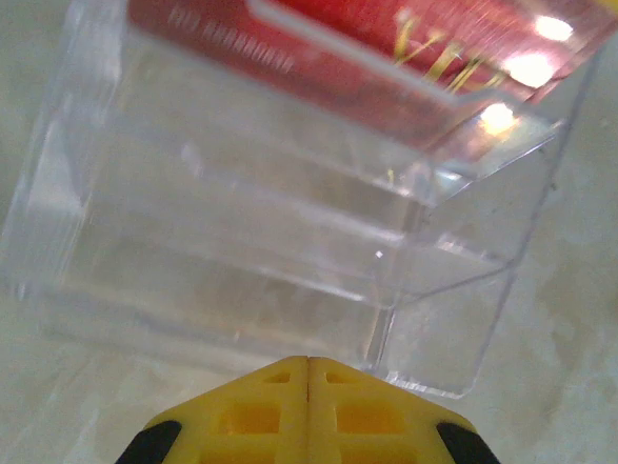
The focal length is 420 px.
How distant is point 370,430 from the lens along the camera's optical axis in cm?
7.5

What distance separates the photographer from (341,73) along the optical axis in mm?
95

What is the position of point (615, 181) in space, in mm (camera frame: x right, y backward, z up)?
(133, -178, 22)

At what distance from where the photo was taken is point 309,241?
13.4cm

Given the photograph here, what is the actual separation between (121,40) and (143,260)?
0.064m

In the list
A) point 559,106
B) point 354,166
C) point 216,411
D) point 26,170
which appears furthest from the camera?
point 559,106

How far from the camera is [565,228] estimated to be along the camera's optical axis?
16.9 centimetres

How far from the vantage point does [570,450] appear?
0.169 metres

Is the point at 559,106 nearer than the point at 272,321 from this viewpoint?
No

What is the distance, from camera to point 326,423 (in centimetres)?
6.5

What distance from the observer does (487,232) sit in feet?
0.515

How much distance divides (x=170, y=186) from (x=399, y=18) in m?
0.077

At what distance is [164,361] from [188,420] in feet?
0.198

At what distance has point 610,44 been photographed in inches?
7.01

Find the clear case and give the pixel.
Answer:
(237, 246)

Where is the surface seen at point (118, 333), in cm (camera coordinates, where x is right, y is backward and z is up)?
(-5.4, -11.6, -2.9)

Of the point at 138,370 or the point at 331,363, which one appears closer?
the point at 331,363

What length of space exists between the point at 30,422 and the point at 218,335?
54mm
